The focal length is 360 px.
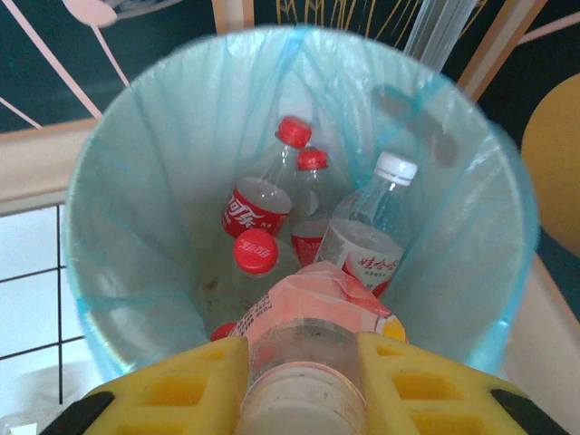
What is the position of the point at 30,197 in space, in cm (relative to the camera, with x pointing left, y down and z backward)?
(38.3, -3.6, -52.3)

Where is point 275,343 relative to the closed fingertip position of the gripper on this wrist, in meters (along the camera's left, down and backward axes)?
(0.006, -0.003, 0.000)

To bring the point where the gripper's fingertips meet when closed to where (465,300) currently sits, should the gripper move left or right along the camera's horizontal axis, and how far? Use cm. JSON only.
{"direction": "right", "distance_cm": 9.8}

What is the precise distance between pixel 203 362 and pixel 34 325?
0.492 metres

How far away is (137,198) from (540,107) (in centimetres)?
38.9

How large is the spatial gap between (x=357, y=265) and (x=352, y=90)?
0.139 meters

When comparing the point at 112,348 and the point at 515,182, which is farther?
the point at 515,182

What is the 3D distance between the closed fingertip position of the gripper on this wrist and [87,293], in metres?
0.131

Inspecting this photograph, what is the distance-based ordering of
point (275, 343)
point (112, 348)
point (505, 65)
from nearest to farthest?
point (275, 343)
point (112, 348)
point (505, 65)

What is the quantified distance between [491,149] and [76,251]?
9.75 inches

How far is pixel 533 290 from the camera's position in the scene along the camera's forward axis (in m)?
0.413

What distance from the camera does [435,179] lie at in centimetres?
26.2

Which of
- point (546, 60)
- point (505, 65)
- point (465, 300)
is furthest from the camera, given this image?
point (505, 65)

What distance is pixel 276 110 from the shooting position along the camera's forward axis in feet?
1.005

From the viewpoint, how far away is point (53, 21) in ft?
1.108

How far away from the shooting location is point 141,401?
6.2 centimetres

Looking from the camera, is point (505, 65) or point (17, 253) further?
point (17, 253)

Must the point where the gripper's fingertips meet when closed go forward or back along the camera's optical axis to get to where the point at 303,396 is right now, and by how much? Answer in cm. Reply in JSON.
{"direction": "back", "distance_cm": 2.5}

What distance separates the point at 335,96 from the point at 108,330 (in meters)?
0.228

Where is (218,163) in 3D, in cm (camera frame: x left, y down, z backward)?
(6.5, -5.3, -33.0)

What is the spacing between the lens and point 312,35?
0.266 meters

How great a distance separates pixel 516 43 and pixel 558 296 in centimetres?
27.2

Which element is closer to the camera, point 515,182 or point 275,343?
point 275,343

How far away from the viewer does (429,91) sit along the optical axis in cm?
25.2

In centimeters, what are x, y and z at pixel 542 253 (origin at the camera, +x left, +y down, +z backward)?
(-28.2, 3.6, -39.5)

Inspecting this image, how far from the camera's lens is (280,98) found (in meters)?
0.297

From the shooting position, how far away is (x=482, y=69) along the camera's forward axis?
1.361 ft
